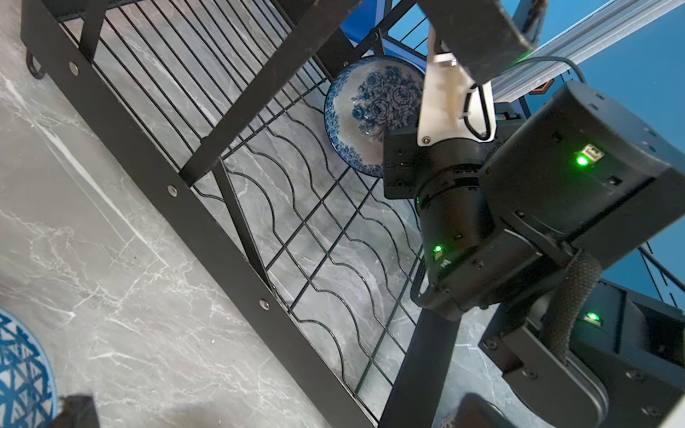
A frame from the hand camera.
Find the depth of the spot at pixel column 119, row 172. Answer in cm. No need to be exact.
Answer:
26 cm
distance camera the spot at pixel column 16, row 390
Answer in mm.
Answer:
166 mm
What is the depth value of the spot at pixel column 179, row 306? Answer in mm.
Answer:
262 mm
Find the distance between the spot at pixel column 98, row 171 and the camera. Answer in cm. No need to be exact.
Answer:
25 cm
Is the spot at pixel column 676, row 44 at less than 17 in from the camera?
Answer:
No
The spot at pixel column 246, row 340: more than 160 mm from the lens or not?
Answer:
Yes
